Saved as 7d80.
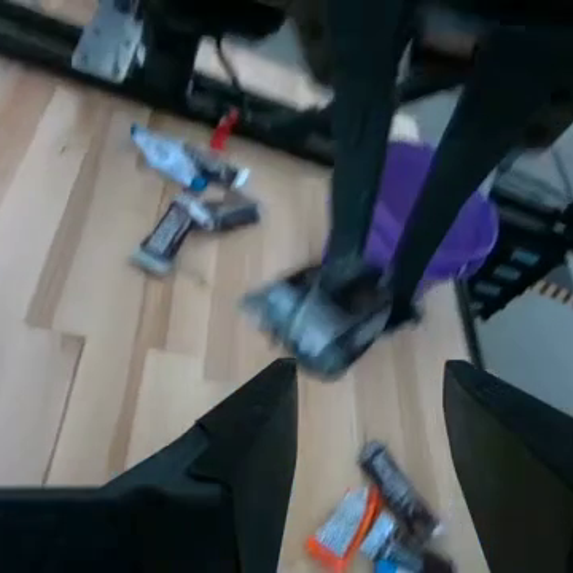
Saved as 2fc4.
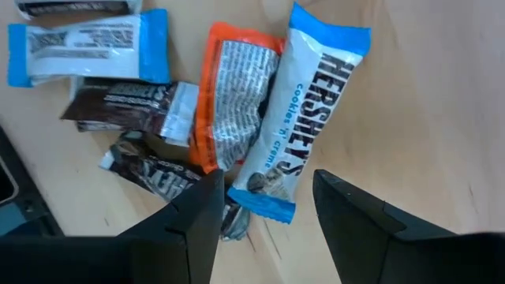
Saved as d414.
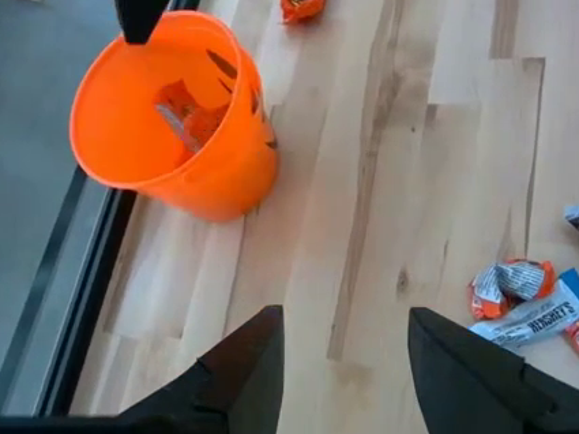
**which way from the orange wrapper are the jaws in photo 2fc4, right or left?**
Right.

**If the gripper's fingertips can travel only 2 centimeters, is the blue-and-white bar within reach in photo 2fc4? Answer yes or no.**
No.

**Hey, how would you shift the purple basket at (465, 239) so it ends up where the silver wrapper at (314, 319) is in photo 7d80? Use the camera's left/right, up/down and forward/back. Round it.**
Left by 14 centimeters; down by 6 centimeters; back by 40 centimeters.

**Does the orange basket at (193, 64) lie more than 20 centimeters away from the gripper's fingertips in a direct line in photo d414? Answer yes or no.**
Yes.

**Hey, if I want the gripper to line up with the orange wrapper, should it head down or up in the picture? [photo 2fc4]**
Up.

